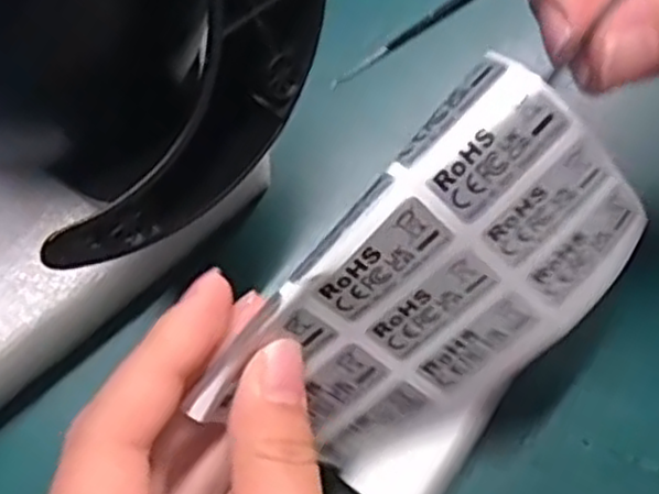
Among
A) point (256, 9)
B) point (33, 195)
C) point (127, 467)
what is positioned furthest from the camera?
point (33, 195)

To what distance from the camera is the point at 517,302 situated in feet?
0.64

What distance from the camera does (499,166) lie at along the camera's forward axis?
175 mm

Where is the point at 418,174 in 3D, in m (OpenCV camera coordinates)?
(0.019, -0.016, 0.175)

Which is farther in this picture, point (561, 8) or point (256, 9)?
point (256, 9)

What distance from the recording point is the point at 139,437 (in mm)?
162

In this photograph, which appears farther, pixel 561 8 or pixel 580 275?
pixel 580 275

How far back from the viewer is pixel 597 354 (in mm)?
270

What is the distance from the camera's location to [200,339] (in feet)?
0.57

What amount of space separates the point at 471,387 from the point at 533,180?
6.6cm

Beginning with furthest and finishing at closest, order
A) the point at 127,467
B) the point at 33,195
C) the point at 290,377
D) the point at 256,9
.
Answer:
the point at 33,195 > the point at 256,9 > the point at 290,377 > the point at 127,467

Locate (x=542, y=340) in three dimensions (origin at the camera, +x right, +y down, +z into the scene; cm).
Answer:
(5.4, 2.4, 20.3)

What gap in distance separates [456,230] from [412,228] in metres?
0.01

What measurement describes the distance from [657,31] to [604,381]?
139 mm

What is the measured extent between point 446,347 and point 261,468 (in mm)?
56

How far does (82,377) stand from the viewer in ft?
0.88

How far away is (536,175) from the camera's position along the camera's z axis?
177mm

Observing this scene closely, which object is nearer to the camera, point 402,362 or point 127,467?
point 127,467

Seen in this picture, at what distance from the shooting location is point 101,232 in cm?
19.9

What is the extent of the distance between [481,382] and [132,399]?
0.312 feet

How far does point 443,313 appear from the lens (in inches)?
7.54

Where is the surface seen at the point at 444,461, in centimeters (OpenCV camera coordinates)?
(3.1, 5.9, 22.1)

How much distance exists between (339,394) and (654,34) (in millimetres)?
108
